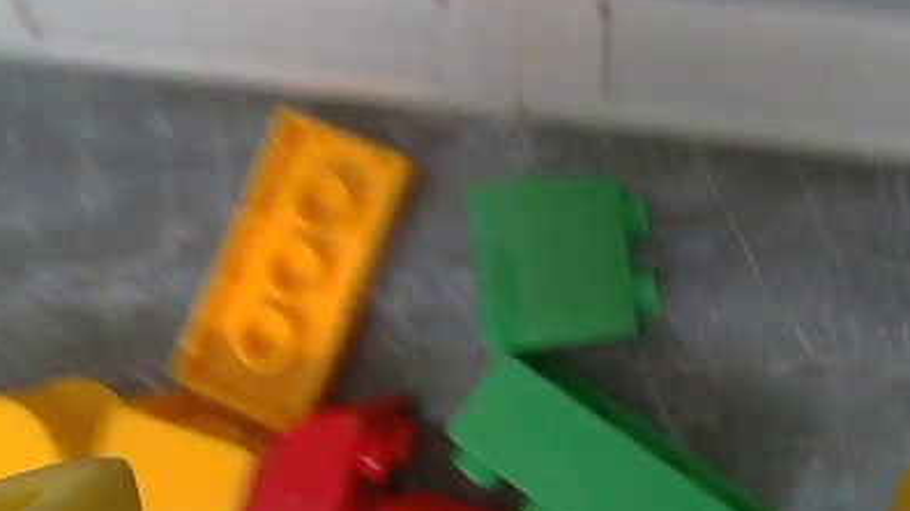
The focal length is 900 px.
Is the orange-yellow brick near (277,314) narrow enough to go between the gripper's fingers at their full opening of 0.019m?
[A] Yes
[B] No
B
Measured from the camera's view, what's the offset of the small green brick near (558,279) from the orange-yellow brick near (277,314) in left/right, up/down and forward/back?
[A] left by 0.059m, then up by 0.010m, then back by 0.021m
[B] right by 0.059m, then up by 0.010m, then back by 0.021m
B
